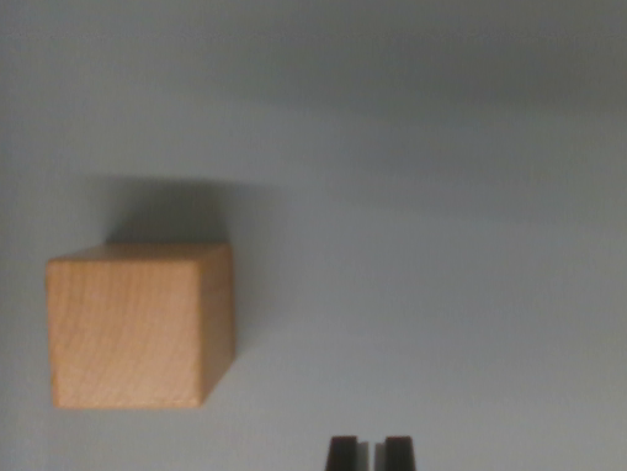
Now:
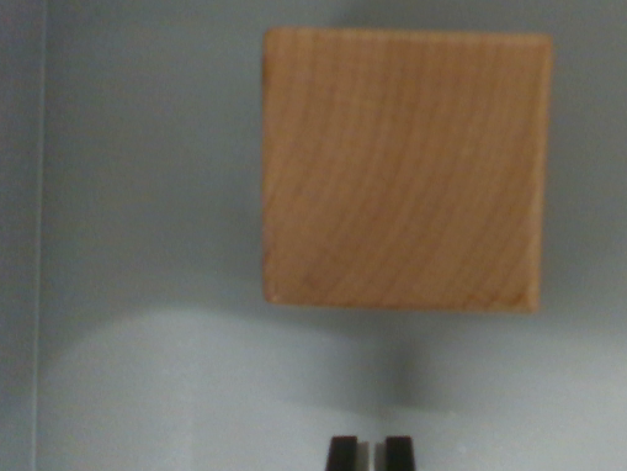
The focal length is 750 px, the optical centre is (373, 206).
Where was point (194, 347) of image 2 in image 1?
[40, 426]
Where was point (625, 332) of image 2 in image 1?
[303, 405]
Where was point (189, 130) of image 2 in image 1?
[32, 293]
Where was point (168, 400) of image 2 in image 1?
[26, 460]
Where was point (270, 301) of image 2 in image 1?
[56, 407]
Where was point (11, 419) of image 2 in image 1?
out of view
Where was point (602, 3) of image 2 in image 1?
[276, 210]
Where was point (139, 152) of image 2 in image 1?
[2, 308]
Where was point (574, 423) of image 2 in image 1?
[276, 463]
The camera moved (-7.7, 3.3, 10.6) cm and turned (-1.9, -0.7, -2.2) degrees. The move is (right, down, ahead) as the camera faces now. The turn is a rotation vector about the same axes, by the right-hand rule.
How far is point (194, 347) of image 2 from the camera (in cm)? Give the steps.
Same point in image 1: (40, 426)
Lens distortion: small
Corrected for the turn = (40, 426) rotated by (1.9, 0.7, 2.2) degrees = (46, 386)
Disparity in x = 46 - 194 = -148 px
Pixels from centre = 46 - 373 = -327 px
Depth = (focal length × move right - pixels from centre × move ahead) / disparity = (750 × (-7.7) - (-327) × 10.6) / (-148) = (-5775 - (-3466.2)) / (-148) = -2308.8 / (-148) = 15.6 cm
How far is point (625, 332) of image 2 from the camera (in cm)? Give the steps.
Same point in image 1: (303, 405)
Lens distortion: small
Corrected for the turn = (303, 405) rotated by (1.9, 0.7, 2.2) degrees = (306, 376)
Disparity in x = 306 - 625 = -319 px
Pixels from centre = 306 - 373 = -67 px
Depth = (focal length × move right - pixels from centre × move ahead) / disparity = (750 × (-7.7) - (-67) × 10.6) / (-319) = (-5775 - (-710.2)) / (-319) = -5064.8 / (-319) = 15.9 cm
